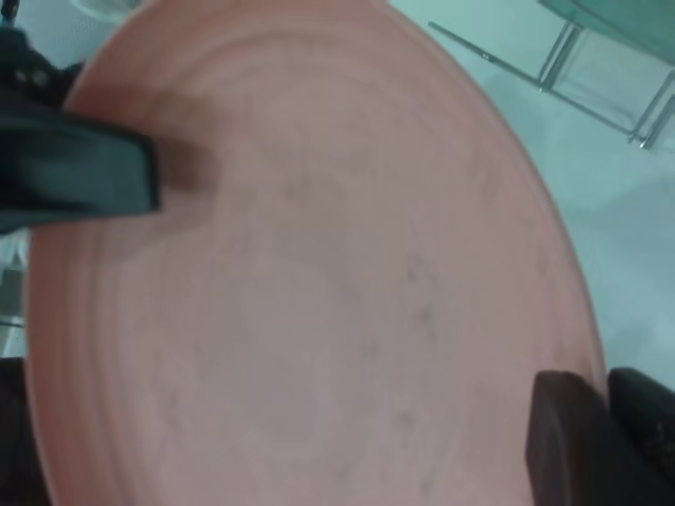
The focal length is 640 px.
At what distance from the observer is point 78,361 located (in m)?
0.228

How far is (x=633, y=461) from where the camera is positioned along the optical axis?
91 millimetres

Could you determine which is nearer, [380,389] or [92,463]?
[380,389]

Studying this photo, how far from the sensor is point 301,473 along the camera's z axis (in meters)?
0.185

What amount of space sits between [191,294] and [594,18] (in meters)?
0.273

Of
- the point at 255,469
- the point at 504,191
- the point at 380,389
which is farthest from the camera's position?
the point at 255,469

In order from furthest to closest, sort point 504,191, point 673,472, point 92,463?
point 92,463 > point 504,191 > point 673,472

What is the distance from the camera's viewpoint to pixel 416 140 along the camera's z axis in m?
0.152

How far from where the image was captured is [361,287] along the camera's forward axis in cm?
17.1

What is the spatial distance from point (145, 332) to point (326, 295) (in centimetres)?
7.7

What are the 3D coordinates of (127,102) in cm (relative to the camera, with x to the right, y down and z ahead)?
(-6.3, -4.8, 20.0)

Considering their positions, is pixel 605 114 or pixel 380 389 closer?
pixel 380 389

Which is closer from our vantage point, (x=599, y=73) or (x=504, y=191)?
(x=504, y=191)

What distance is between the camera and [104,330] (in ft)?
0.746

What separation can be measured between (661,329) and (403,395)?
0.187m

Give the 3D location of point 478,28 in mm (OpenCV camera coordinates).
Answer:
(102, -159, 448)

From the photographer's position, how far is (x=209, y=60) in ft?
0.614

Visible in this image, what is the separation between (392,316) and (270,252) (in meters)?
0.046

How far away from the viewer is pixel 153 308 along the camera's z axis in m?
0.218

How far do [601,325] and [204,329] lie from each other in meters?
0.211

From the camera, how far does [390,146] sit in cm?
15.8

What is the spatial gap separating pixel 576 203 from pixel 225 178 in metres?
0.225

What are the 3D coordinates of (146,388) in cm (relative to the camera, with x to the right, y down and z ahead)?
(-6.3, 4.4, 22.0)
